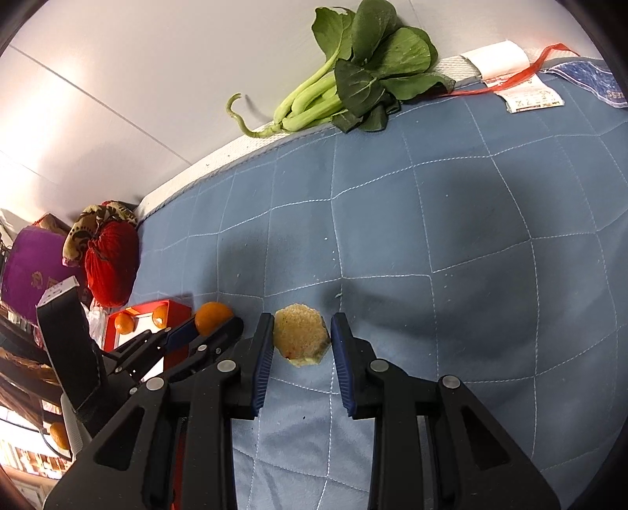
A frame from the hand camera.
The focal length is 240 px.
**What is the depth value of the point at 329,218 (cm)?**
The camera is 18.0 cm from the point at 329,218.

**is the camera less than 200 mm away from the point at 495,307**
yes

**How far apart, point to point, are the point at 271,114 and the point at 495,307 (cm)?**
Somewhere around 30.2 cm.

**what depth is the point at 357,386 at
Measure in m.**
It's about 0.072 m away.

